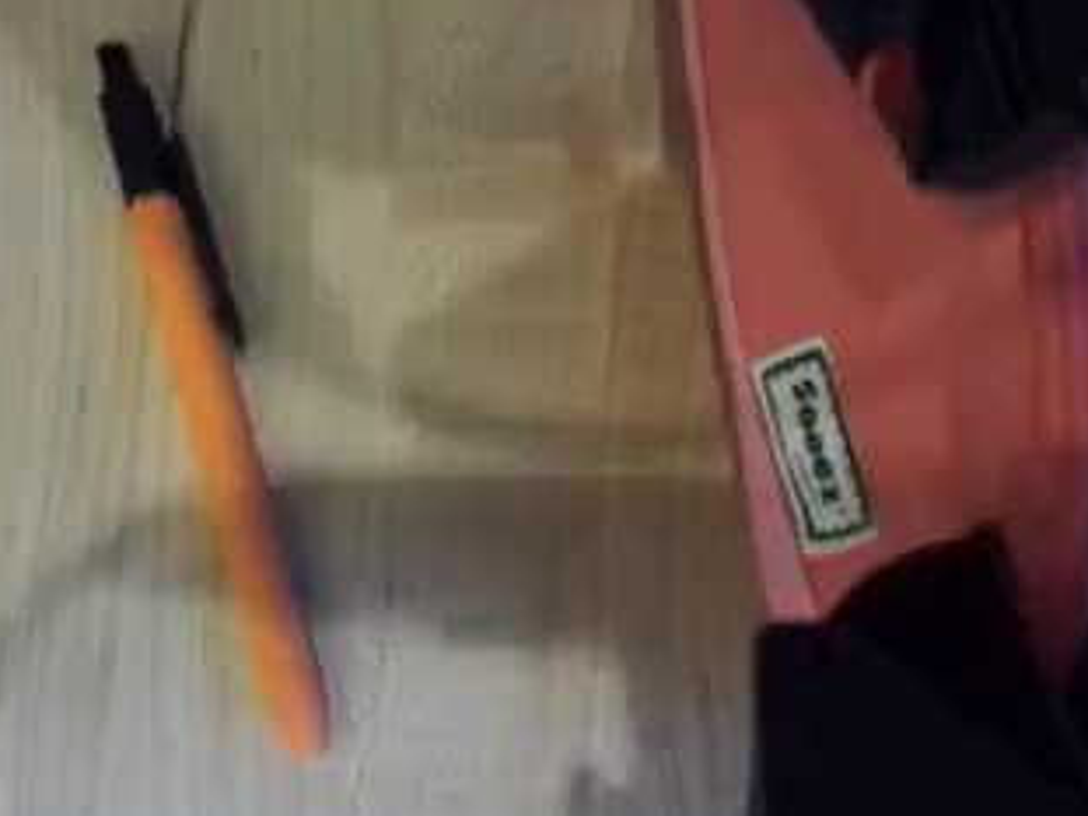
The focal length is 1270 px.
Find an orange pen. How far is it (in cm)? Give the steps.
Location: (173, 239)
Edges: (121, 47), (315, 753)
Apparent span = sqrt((315 - 121)^2 + (753 - 47)^2) = 732 px
Real span ≈ 14.5 cm
Distance = focal length * real span / apparent span = 1270 * 14.5 / 732 = 25.2 cm
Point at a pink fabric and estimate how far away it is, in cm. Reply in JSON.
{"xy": [967, 295], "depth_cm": 19.2}
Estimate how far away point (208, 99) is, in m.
0.26
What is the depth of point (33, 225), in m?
0.26
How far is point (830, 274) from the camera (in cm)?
21.5
